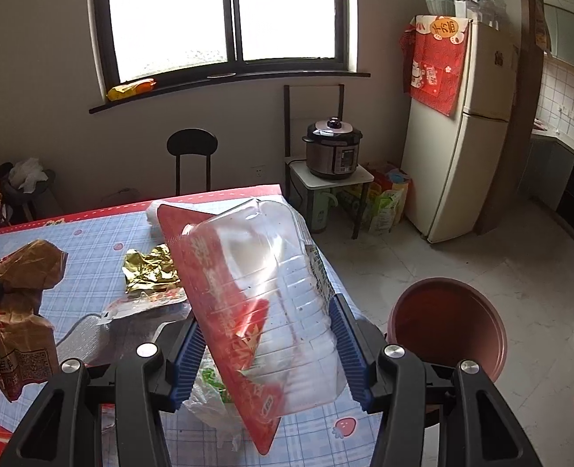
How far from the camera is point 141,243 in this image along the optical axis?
539mm

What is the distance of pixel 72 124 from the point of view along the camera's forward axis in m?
1.005

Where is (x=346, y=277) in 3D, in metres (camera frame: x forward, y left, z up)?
(1.410, -0.318, -0.233)

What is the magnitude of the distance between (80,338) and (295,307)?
0.430 m

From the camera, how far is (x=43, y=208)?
1079 millimetres

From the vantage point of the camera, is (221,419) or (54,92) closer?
(221,419)

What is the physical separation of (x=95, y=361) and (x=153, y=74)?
4.630 feet

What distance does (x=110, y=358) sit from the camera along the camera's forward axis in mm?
327

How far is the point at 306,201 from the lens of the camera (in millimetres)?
1447

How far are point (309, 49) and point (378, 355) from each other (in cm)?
173.1

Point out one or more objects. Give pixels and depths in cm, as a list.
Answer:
- fridge (460, 129): 111.9 cm
- crumpled plastic bag (212, 395): 23.4 cm
- rice cooker (334, 151): 121.7 cm
- brown round bin (446, 327): 51.0 cm

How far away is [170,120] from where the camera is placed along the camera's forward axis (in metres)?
1.219

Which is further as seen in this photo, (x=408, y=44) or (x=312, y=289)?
(x=408, y=44)

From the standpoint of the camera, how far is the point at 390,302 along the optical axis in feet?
4.176

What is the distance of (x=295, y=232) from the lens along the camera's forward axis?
0.116 metres

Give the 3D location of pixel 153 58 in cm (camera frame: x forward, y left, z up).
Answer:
(109.6, 69.0, 93.4)

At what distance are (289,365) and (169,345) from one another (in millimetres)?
48

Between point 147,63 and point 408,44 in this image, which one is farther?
point 408,44
